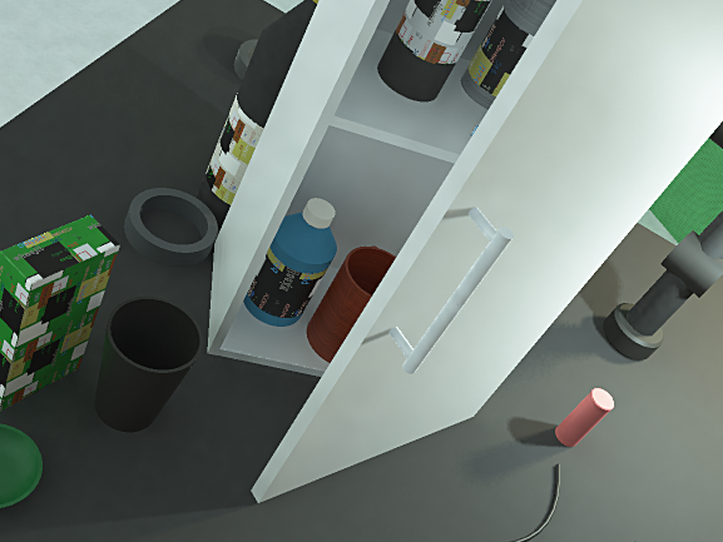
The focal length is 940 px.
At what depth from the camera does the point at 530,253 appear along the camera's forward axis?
75.3 centimetres

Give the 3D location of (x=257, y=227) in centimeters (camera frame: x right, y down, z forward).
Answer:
(-9.7, -4.1, 87.3)

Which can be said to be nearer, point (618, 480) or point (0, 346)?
point (0, 346)

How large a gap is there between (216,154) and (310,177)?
12.0cm

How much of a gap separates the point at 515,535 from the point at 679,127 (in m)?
0.456

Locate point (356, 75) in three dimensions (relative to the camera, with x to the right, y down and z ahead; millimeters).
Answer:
(-4, -168, 808)

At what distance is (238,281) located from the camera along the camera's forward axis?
0.895m

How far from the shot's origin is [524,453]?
3.408ft

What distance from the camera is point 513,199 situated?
0.654 meters

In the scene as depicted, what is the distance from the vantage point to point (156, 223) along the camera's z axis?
1.051m

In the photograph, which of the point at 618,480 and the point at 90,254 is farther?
the point at 618,480

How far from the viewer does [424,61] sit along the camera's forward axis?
0.792 meters

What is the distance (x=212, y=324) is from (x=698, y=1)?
1.880ft

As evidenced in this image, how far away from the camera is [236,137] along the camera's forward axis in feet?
3.312

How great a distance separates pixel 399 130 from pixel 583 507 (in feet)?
1.621

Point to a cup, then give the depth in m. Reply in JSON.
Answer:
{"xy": [149, 346], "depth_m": 0.863}

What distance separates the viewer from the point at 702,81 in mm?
679

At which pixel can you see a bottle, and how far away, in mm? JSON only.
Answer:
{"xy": [513, 33], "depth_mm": 814}
